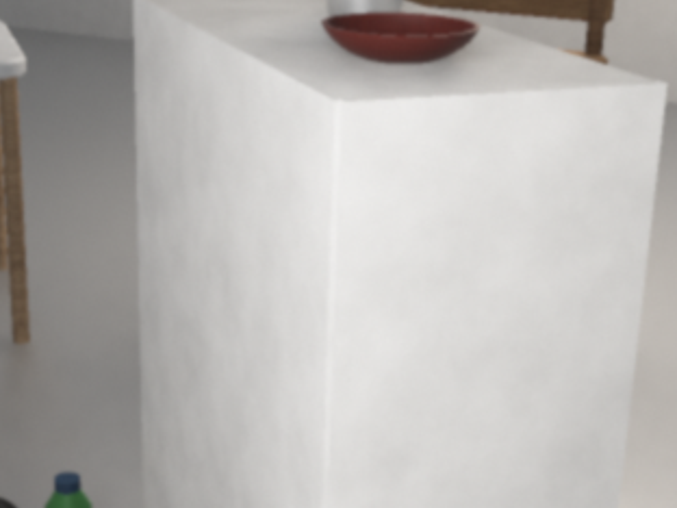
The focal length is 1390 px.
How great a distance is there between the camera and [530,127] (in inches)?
30.86

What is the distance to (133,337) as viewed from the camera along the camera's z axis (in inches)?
89.07

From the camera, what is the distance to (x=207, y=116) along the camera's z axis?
96.3 cm

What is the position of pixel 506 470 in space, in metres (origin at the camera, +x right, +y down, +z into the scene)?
(0.103, 0.132, 0.850)

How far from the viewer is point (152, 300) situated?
1.160 metres

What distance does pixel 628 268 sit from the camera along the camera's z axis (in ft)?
2.752

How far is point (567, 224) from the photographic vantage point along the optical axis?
813mm

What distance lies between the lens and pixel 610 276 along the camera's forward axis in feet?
2.742

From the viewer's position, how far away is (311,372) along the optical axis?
81.2cm

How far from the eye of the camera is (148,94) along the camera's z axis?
1109 millimetres
